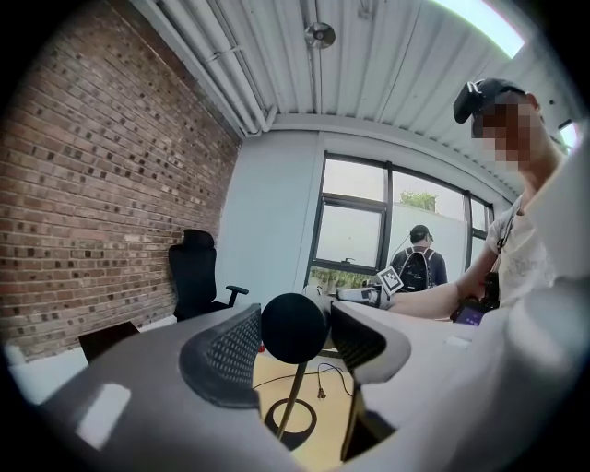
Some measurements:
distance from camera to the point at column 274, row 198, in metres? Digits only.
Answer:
1.6
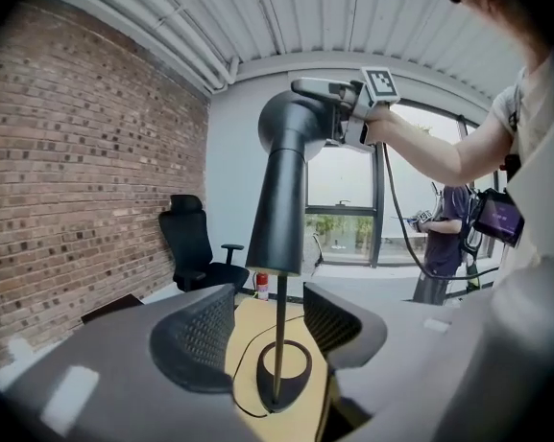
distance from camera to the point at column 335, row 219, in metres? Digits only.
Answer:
1.7
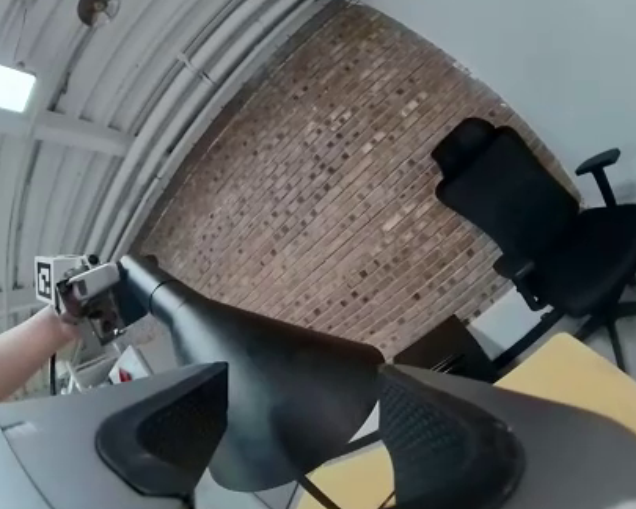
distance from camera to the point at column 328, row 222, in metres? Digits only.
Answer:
1.4
